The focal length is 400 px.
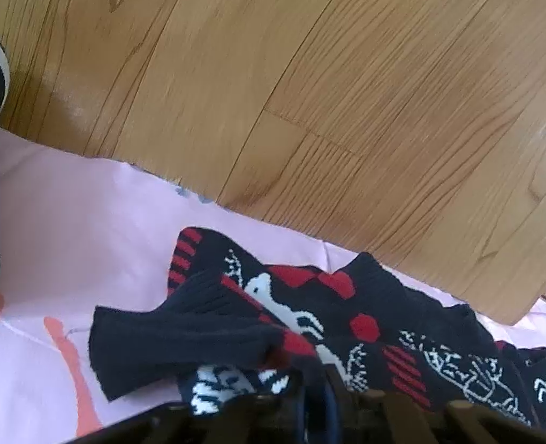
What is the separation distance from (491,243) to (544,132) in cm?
12.1

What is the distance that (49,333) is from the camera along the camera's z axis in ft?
0.469

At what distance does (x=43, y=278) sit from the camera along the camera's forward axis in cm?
16.3

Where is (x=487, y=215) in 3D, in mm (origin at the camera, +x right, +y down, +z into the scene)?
(192, -12, 324)

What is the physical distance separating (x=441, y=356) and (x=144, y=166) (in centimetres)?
24.8

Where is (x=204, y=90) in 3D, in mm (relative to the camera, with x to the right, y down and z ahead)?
(-47, -89, 258)

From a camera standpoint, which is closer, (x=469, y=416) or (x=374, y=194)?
(x=469, y=416)

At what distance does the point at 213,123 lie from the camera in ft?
0.890

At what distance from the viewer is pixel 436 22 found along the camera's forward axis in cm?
23.1

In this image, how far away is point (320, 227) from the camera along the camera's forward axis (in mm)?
321

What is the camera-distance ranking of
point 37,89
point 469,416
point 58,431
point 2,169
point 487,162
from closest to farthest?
point 469,416, point 58,431, point 2,169, point 37,89, point 487,162

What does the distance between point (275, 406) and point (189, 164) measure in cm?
21.8

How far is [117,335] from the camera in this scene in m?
0.133

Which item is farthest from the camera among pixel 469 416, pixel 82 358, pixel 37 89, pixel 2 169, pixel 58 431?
pixel 37 89

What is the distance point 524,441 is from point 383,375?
0.144 m

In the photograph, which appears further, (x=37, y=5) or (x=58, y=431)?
(x=37, y=5)

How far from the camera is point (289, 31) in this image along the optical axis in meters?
0.238

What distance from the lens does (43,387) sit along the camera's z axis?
123 millimetres

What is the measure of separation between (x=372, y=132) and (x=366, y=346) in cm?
15.5

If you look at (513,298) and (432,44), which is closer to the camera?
(432,44)

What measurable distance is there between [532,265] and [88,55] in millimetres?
441

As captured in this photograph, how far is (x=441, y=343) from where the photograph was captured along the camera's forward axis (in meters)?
0.255

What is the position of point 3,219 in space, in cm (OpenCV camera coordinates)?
(-14.2, -0.7, 17.5)
